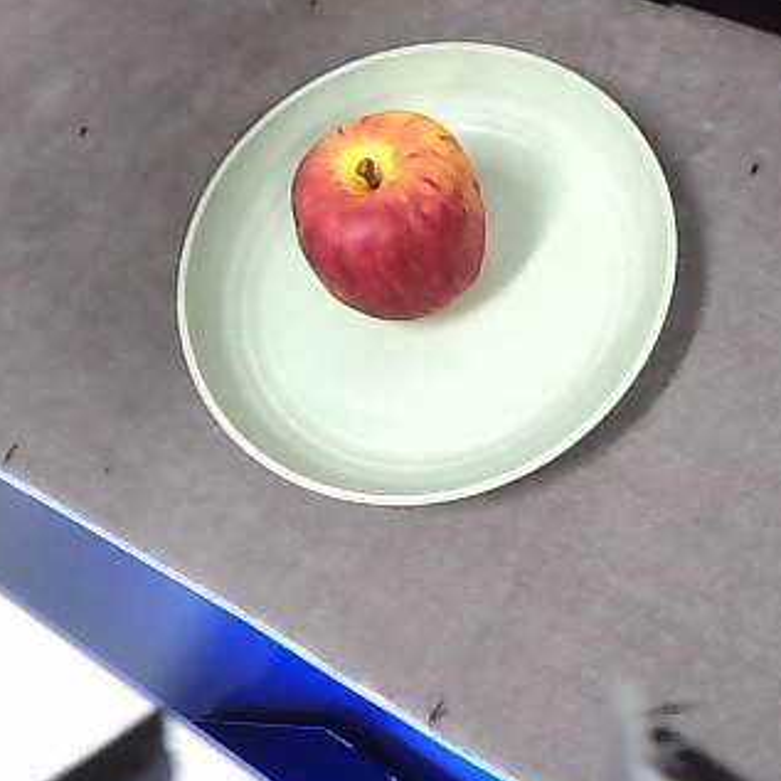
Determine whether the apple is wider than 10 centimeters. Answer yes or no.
no
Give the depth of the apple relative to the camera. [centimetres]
39.3
